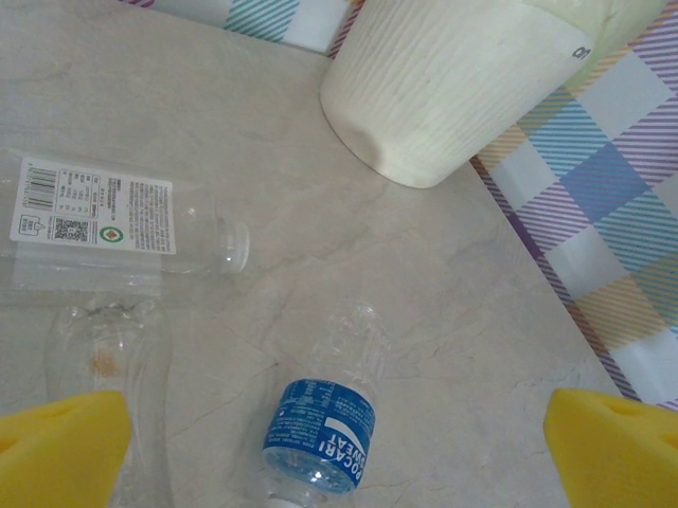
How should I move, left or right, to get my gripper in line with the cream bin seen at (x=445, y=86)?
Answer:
right
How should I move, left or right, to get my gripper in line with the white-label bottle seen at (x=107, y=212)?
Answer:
left
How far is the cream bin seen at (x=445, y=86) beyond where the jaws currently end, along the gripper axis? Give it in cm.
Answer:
38.9 cm
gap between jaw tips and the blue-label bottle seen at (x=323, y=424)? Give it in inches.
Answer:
6.3 in
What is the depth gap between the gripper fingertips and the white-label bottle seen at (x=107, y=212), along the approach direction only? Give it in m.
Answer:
0.170 m
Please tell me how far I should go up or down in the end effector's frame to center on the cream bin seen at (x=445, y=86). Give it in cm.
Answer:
up: 4.2 cm
